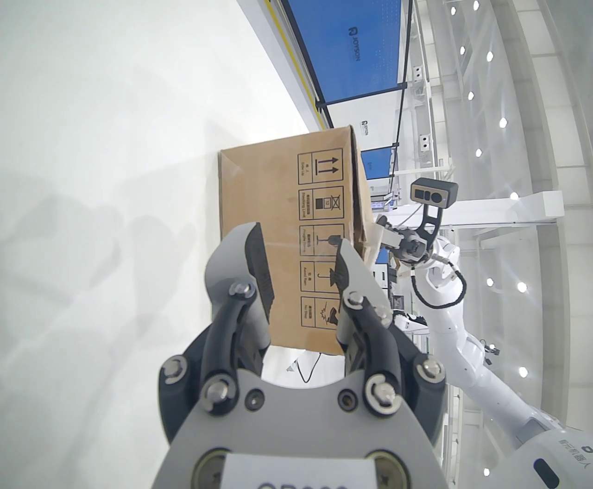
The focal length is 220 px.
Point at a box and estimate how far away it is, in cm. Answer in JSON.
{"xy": [287, 223], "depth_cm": 23.6}
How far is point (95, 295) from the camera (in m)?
0.149
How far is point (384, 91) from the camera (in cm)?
266.9
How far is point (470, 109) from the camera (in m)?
5.912
